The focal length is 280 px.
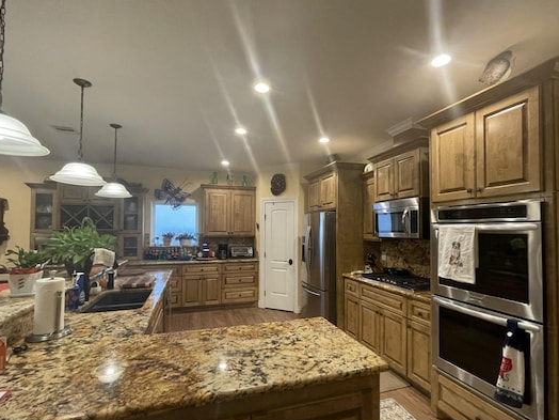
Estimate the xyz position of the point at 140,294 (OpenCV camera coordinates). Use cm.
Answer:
(-125, 77, 253)

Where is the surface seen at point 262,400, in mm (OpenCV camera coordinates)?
(-54, 637, 914)

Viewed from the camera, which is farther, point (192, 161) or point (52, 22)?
point (192, 161)

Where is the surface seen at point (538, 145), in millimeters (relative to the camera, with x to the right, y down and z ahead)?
(1459, -357, 1566)

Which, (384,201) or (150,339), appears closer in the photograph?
(150,339)

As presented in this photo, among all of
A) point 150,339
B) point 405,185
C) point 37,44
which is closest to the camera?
point 150,339

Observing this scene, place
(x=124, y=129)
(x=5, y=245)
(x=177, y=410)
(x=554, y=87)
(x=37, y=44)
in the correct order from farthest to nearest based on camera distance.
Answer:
(x=5, y=245), (x=124, y=129), (x=37, y=44), (x=554, y=87), (x=177, y=410)

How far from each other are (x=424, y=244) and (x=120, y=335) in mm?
3111

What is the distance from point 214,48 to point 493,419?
3.03m

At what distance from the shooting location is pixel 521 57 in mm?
1990

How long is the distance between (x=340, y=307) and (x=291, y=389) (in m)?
3.10

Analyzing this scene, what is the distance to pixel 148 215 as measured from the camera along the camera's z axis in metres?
5.56

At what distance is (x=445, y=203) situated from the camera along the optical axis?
2142mm

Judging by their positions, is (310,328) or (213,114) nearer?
(310,328)

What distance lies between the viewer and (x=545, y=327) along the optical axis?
1476mm

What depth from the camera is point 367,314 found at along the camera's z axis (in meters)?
3.14

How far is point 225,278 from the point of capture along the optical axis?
5241mm

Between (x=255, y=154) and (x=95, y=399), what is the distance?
4101mm

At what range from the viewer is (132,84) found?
2489 mm

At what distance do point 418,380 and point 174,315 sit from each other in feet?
12.8

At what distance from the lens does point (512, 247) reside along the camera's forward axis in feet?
5.44

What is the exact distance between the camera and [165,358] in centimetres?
109

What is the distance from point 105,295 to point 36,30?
1927 millimetres
